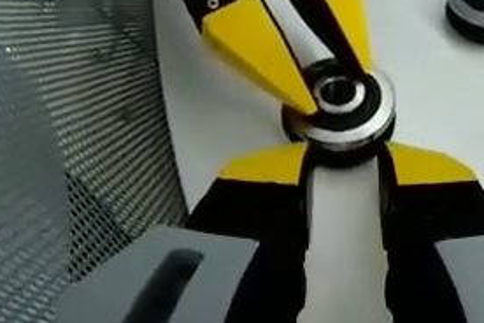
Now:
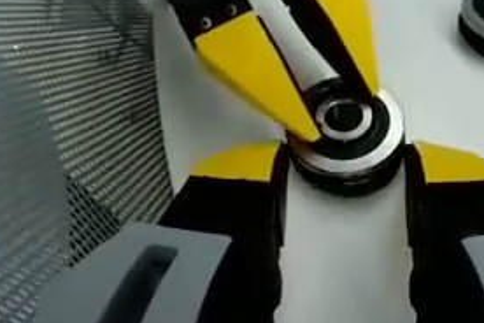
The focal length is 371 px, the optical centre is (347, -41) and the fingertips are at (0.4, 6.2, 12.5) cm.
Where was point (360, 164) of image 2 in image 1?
[353, 135]
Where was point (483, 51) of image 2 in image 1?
[468, 36]
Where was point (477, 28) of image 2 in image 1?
[463, 14]
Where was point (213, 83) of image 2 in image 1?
[217, 65]
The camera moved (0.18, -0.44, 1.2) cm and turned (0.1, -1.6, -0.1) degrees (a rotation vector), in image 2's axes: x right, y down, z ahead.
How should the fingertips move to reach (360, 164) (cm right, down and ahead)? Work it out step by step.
Same point in image 1: (353, 135)
Lens distortion: too large to triangulate
Depth by eye ≈ 10.6 cm
Right of the camera ≈ 0.4 cm
Down from the camera ≈ 6.5 cm
From the fingertips = (right, down, depth) - fingertips = (0.4, 6.5, 10.6) - (0.4, 6.2, 12.5) = (0.0, 0.3, -1.9) cm
Would closing now pinch that exact spot? yes
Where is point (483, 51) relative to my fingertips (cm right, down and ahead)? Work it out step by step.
Same point in image 1: (468, 36)
Lens distortion: too large to triangulate
Depth by eye ≈ 15.9 cm
Right of the camera ≈ 6.2 cm
Down from the camera ≈ 4.2 cm
From the fingertips = (right, down, depth) - fingertips = (6.2, 4.2, 15.9) - (0.4, 6.2, 12.5) = (5.8, -2.0, 3.4) cm
Would closing now pinch that exact spot? no
